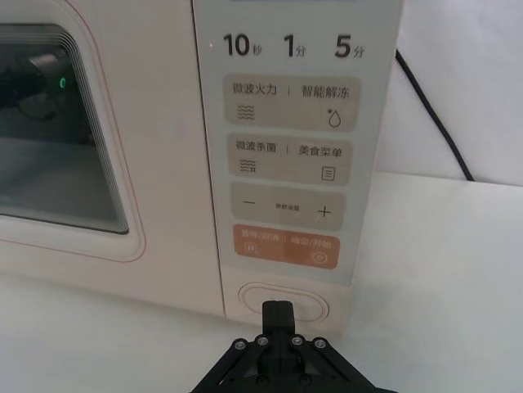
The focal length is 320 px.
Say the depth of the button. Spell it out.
one hundred ninety-eight millimetres
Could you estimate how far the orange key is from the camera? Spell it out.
one hundred seventy-six millimetres
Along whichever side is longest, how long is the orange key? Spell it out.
fifty-eight millimetres
